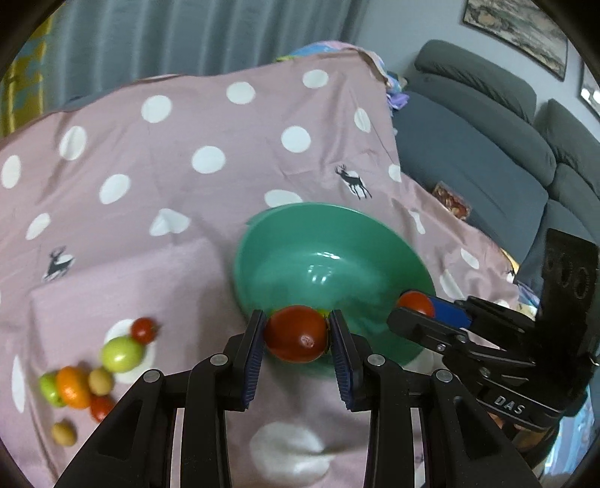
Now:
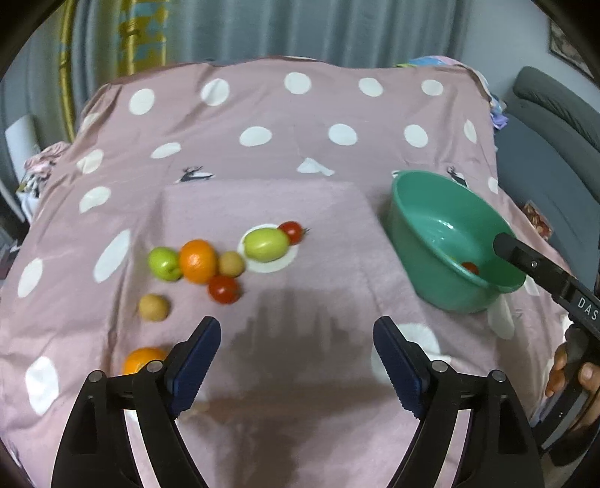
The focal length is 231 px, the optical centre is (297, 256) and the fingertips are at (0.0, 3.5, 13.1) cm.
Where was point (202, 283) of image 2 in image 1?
[86, 407]
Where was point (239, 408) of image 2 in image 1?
out of view
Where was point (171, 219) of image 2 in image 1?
[45, 332]
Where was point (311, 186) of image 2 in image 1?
[159, 257]
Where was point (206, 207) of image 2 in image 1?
[69, 311]
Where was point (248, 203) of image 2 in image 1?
[102, 297]
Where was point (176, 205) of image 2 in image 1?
[45, 315]
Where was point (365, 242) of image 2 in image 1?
[218, 322]
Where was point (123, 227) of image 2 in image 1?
[14, 350]
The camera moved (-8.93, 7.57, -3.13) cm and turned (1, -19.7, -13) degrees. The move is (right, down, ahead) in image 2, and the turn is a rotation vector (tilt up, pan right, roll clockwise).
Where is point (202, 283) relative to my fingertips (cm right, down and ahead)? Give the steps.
Match in image 1: (86, 407)
Lens distortion: too large to triangulate
Depth ≈ 20.3 cm
Right of the camera ≈ -8.9 cm
Down from the camera ≈ 2.6 cm
Offset = (right, down, depth) - fingertips = (-8.9, 2.6, 20.3) - (0.0, 3.5, 13.1) = (-8.9, -0.9, 7.2) cm
Would closing now pinch that exact spot? no
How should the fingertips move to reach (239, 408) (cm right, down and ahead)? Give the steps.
Match in image 1: out of view, so can't triangulate
Depth ≈ 13.7 cm
Right of the camera ≈ -4.2 cm
Down from the camera ≈ 11.0 cm
Offset = (right, down, depth) - fingertips = (-4.2, 11.0, 13.7) - (0.0, 3.5, 13.1) = (-4.2, 7.5, 0.6) cm
Would closing now pinch that exact spot? no
